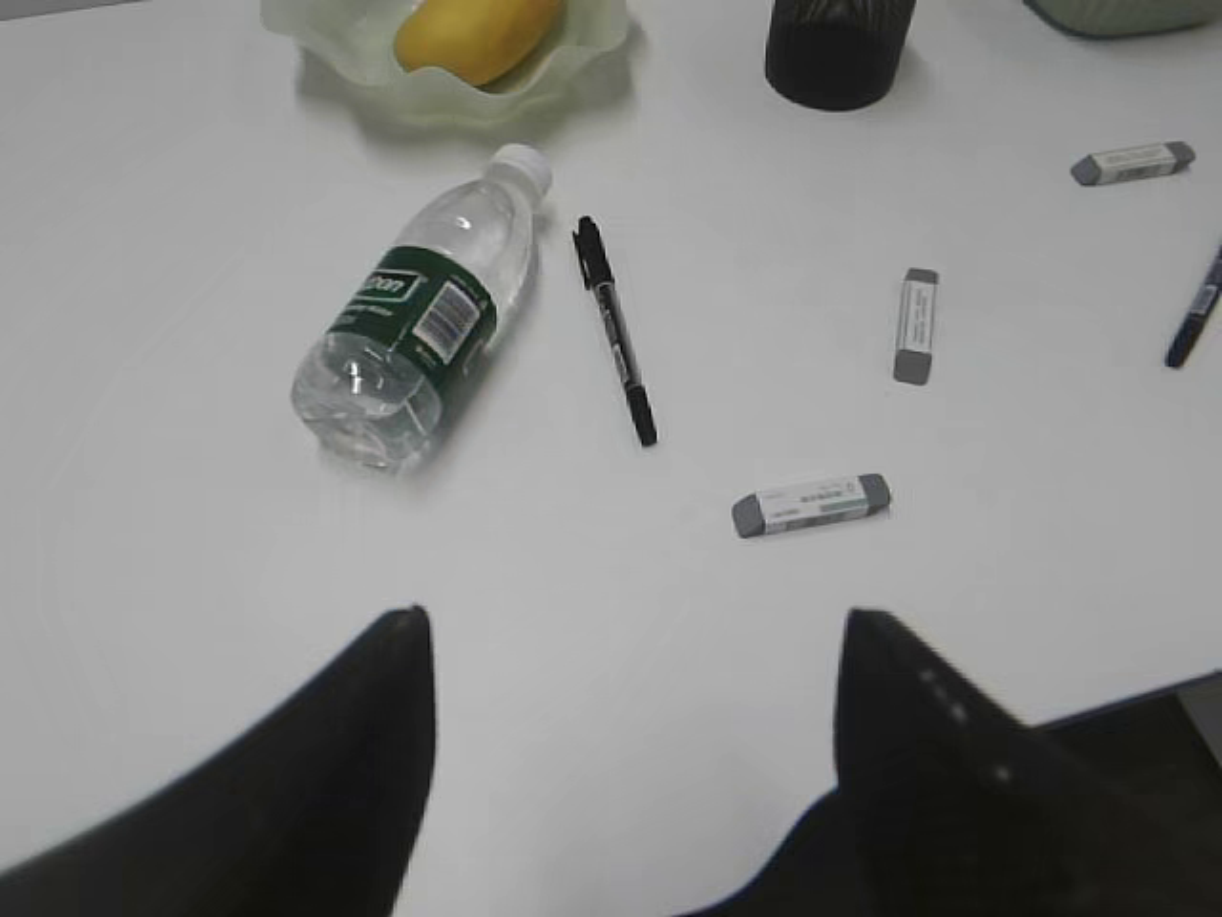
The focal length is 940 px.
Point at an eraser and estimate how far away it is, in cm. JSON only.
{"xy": [812, 505], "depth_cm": 38.6}
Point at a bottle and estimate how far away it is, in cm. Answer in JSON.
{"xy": [417, 316], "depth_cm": 38.0}
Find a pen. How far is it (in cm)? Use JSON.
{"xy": [615, 331], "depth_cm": 43.9}
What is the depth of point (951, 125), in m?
0.541
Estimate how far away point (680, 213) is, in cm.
49.8
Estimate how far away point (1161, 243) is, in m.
0.487
